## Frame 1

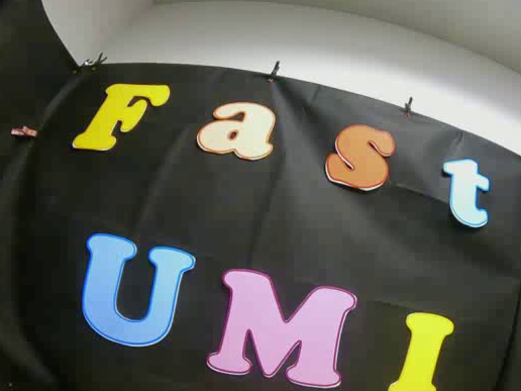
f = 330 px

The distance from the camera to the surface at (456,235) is 892 millimetres.
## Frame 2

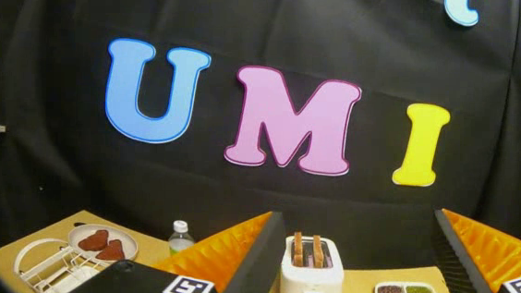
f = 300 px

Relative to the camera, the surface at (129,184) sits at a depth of 860 millimetres.
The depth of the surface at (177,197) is 856 millimetres.
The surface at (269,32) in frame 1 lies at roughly 1507 millimetres from the camera.
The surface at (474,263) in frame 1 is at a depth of 848 millimetres.
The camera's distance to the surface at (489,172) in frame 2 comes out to 848 millimetres.
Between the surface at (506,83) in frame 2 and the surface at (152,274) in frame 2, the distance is 1188 millimetres.
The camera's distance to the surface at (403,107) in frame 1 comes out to 1120 millimetres.
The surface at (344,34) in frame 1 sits 1537 millimetres from the camera.
